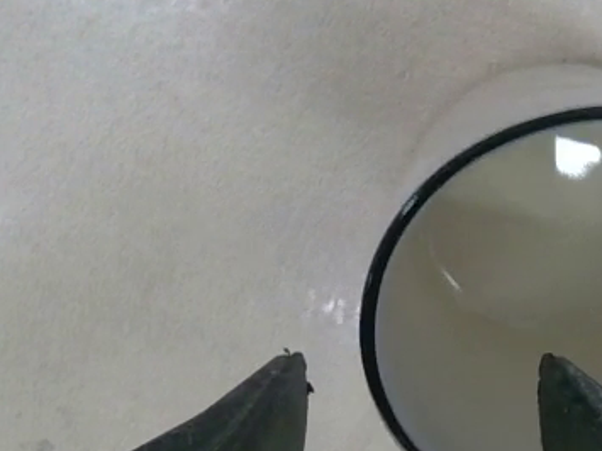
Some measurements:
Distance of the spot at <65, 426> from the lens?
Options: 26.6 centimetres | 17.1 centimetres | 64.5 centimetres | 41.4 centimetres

26.6 centimetres

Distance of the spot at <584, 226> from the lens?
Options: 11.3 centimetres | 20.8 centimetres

20.8 centimetres

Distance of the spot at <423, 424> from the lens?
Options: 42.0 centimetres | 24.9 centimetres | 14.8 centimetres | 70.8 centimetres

14.8 centimetres

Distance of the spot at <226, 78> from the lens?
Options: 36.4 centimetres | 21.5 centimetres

21.5 centimetres

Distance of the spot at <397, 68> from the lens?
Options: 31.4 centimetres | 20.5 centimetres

20.5 centimetres

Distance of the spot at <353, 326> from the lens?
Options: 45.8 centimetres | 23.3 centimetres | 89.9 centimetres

23.3 centimetres

